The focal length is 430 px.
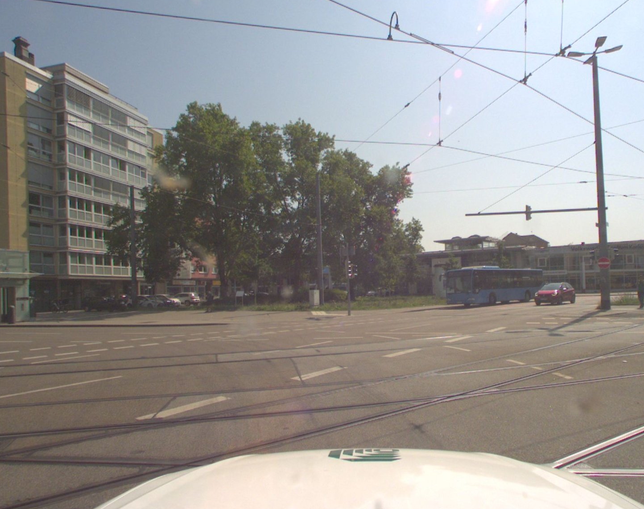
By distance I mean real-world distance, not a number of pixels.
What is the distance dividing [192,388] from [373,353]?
4.45 meters

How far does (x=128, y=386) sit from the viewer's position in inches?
290

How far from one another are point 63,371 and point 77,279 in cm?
4243

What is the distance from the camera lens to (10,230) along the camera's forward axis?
4081cm

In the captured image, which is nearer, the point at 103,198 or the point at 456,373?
the point at 456,373

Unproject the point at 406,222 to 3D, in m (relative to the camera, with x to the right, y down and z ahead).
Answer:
(10.83, -3.83, 53.83)

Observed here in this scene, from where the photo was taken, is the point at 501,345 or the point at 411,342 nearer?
the point at 501,345

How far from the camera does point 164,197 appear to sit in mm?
41577

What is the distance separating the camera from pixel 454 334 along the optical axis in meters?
13.0

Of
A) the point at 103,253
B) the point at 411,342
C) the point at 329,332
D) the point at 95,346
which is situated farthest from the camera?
the point at 103,253

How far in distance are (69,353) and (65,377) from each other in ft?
12.0

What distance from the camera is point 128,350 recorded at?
12.0 m

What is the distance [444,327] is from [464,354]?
6221 millimetres

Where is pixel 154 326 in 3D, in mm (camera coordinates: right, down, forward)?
(-7916, 3479, 21398)

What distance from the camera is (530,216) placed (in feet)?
82.2

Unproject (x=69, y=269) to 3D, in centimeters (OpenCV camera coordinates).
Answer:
(-2416, 160, 4438)

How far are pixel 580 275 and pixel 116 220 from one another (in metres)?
67.0

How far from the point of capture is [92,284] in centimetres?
4874

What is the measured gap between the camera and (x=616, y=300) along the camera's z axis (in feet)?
80.7

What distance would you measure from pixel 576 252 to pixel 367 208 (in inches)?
1531

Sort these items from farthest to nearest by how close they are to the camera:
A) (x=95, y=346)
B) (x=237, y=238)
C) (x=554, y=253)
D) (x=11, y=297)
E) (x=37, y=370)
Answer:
(x=554, y=253), (x=237, y=238), (x=11, y=297), (x=95, y=346), (x=37, y=370)

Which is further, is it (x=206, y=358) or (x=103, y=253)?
(x=103, y=253)

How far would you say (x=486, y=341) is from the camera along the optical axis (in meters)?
11.2
